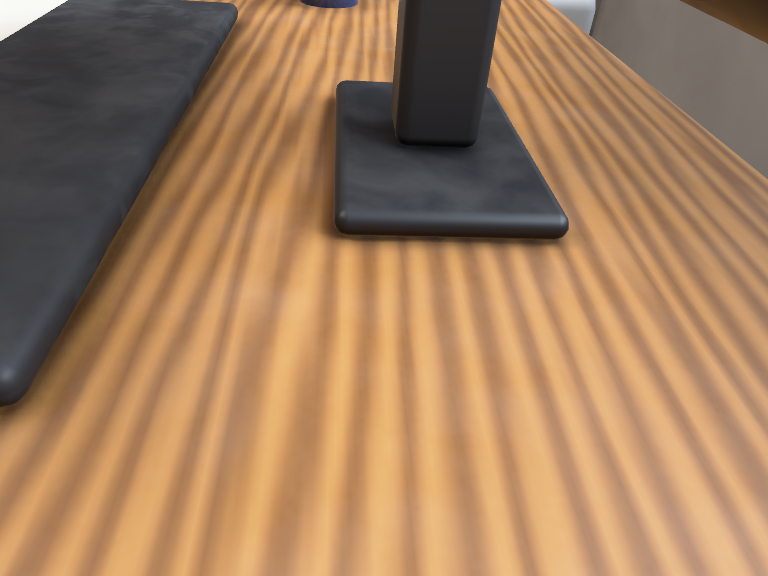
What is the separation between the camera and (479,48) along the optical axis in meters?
0.308

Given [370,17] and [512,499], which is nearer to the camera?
[512,499]

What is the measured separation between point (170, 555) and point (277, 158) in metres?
0.248

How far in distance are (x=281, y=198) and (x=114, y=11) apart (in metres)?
0.350

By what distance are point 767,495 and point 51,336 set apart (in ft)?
0.814

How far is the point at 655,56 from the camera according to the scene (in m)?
2.278

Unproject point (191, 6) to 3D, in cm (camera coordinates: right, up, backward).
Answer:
(-18.6, 27.2, -56.2)

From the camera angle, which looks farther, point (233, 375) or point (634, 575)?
point (233, 375)

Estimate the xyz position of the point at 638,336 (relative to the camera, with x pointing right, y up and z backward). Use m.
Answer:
(0.107, -0.020, -0.244)

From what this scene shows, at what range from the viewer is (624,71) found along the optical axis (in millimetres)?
545

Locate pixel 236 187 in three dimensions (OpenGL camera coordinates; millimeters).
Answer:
(-82, 56, -323)

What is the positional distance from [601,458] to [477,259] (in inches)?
4.58

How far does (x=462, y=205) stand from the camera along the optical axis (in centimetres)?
29.3

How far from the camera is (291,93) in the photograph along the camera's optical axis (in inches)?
17.48

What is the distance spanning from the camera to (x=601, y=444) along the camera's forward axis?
19.8cm

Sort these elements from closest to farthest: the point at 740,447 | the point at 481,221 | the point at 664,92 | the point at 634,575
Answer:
1. the point at 634,575
2. the point at 740,447
3. the point at 481,221
4. the point at 664,92

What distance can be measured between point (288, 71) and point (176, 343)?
0.329 metres

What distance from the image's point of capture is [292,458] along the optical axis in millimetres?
186

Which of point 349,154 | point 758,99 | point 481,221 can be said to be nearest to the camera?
point 481,221

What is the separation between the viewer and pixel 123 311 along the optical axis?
0.236 m

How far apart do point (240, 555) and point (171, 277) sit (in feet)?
0.442

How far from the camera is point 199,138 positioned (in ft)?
1.215

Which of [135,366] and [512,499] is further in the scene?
[135,366]
